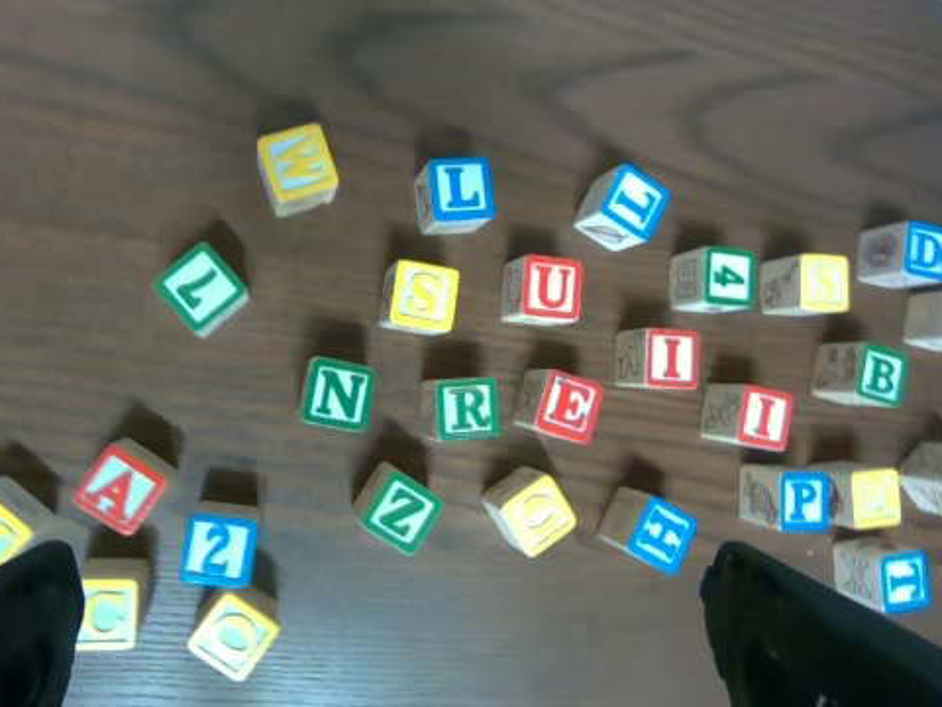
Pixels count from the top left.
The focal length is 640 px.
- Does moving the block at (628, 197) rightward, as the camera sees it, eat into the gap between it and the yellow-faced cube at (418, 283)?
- no
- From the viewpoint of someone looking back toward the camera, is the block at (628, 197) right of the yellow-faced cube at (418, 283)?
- no
